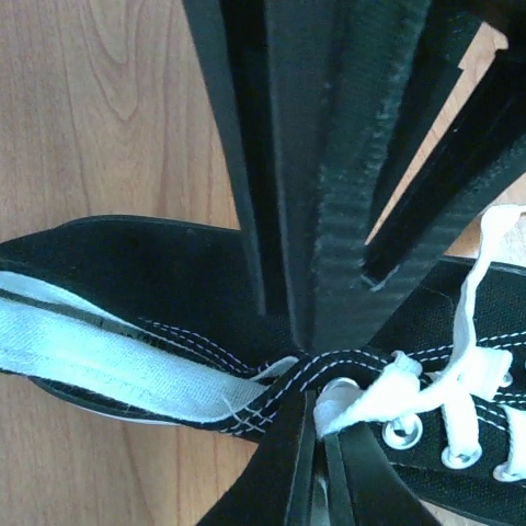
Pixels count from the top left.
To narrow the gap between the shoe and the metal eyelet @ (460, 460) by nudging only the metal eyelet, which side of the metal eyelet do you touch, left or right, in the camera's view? right
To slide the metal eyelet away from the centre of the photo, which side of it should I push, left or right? left
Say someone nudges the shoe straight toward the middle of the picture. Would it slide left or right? right
